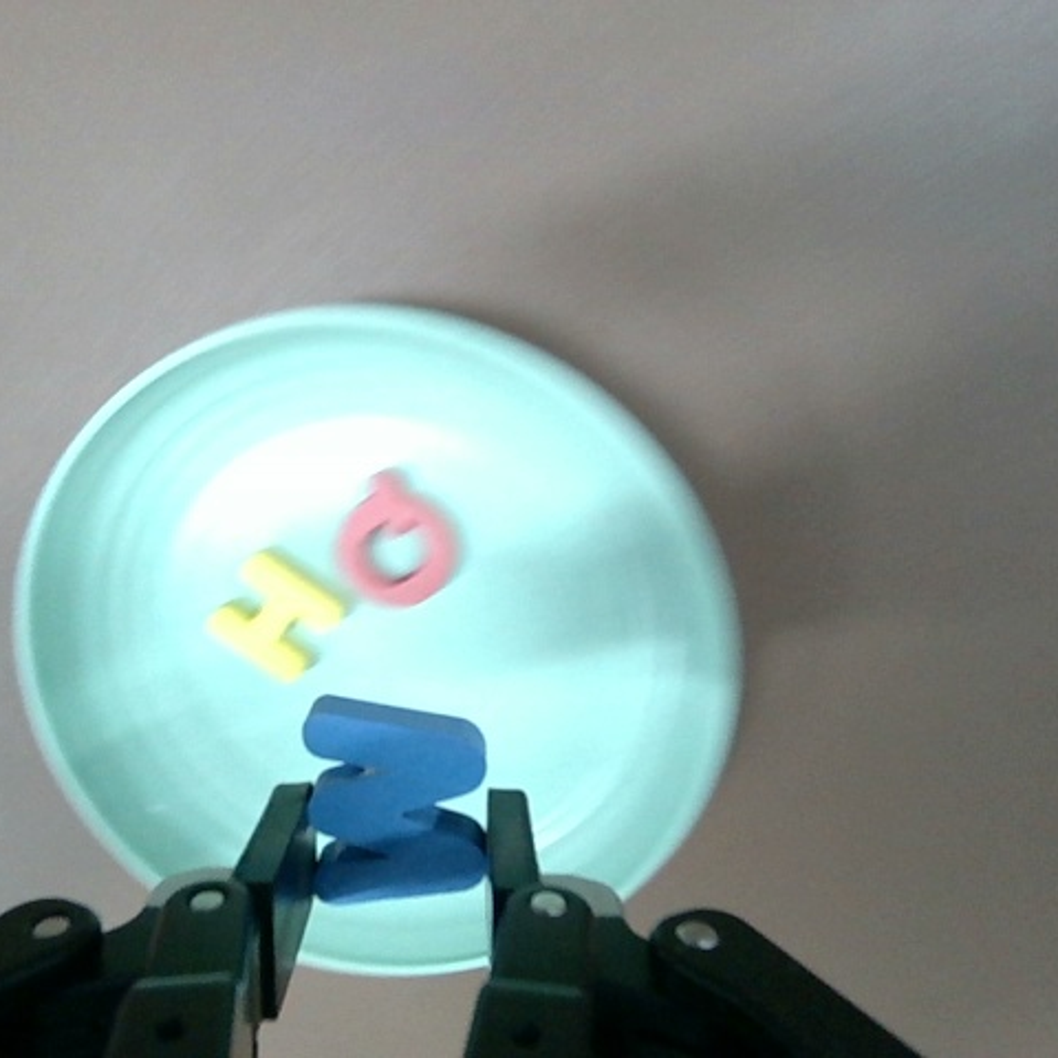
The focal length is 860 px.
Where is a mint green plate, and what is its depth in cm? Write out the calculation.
Location: (580, 633)
Endpoints: (18, 587), (732, 607)
Size in pixels = sqrt((732 - 18)**2 + (607 - 587)**2) = 714 px
Physical size ~ 19.7 cm
Depth = focal length * physical size / size in pixels = 860 * 19.7 / 714 = 23.7 cm
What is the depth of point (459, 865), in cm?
14.8
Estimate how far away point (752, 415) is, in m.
0.23
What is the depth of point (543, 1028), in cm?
8.6
